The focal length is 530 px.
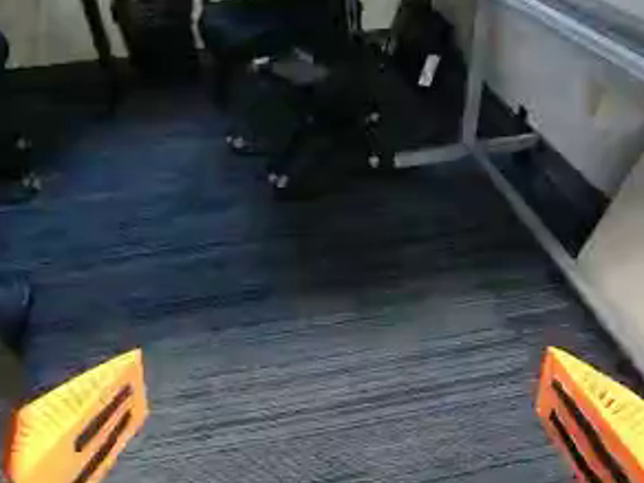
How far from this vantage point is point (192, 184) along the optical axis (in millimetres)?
1952

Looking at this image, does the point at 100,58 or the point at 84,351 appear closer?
the point at 84,351

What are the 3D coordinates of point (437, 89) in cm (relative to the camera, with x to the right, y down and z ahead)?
(54.6, -72.1, 247.4)

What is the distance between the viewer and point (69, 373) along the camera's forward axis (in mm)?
1302

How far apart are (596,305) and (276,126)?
4.860ft

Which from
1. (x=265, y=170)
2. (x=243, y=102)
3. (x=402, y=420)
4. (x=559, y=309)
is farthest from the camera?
(x=243, y=102)

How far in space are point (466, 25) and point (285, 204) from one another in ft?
4.39

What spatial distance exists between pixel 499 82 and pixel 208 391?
171.1 centimetres

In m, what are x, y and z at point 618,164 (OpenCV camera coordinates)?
(0.843, -0.221, 1.479)

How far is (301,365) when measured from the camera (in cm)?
128.0

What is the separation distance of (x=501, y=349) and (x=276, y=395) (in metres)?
0.56

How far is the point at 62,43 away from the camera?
275.7cm

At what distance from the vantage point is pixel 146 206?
1.85 m

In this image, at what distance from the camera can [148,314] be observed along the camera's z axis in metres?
1.45

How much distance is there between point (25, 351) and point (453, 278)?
115.7 centimetres

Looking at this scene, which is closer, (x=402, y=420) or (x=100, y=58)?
(x=402, y=420)

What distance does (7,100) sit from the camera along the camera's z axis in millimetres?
2662

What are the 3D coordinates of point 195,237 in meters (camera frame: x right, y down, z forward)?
(-0.408, -0.016, 1.700)

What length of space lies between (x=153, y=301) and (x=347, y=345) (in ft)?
1.88

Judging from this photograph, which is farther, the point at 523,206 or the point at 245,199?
the point at 245,199

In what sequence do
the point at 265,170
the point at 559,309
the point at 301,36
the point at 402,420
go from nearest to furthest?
the point at 402,420
the point at 559,309
the point at 301,36
the point at 265,170

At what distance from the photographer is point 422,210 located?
5.703ft

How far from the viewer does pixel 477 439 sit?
3.597ft
